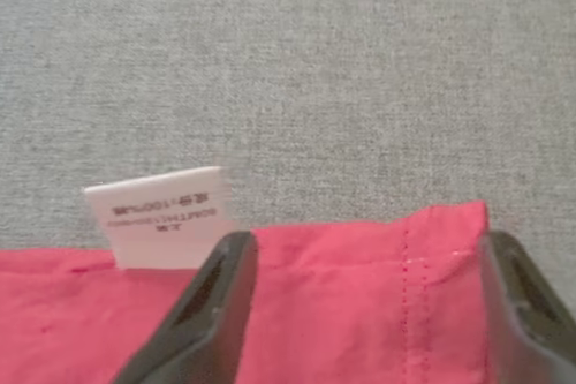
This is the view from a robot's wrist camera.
(1) How far is the small white tag from where the picture was taken in millimeters? Roughly is fine.
Solution: 125 millimeters
(2) Compared to 40 millimeters, is the small white tag wider? Reply YES or NO.
Solution: NO
